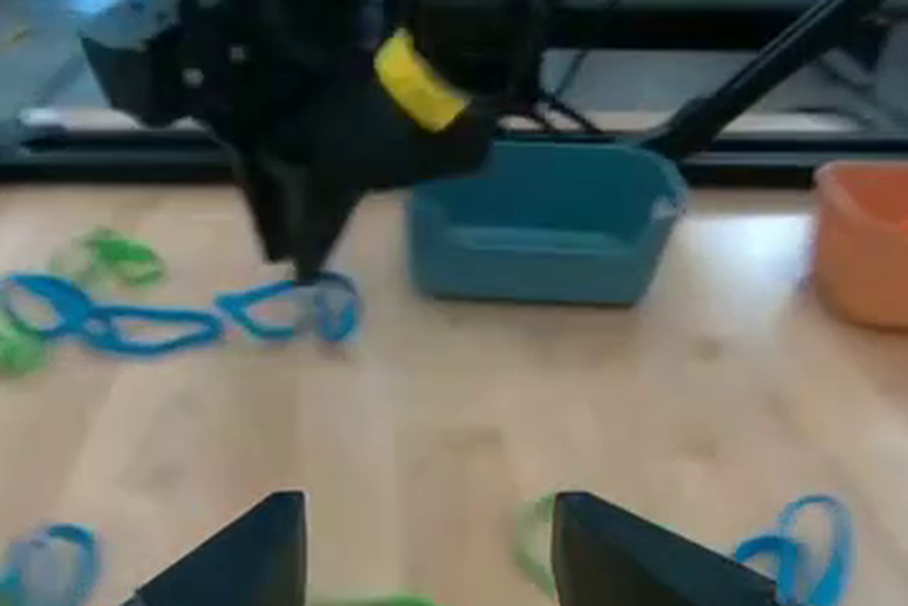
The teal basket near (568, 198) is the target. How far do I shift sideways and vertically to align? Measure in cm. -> Right: 11.7 centimeters, up: 0.0 centimeters
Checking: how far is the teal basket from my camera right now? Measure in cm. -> 50.2 centimeters
